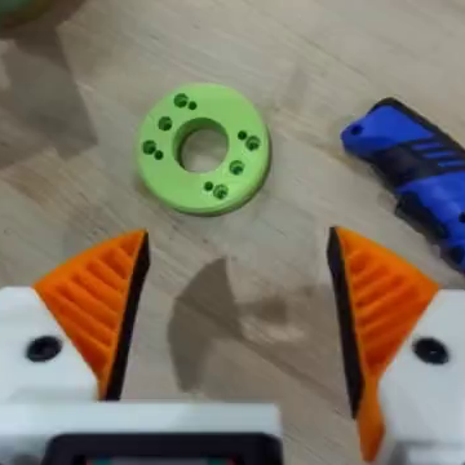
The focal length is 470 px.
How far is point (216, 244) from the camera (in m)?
0.32
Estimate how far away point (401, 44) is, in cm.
33.0
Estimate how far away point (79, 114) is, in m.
0.35
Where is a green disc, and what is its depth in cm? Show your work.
Location: (204, 105)
Opposite edges: (136, 149), (269, 149)
Size in pixels = 269 − 136 = 133 px
Actual size ≈ 8.8 cm
Distance = focal length × actual size ÷ size in pixels = 470 × 8.8 ÷ 133 = 31.1 cm
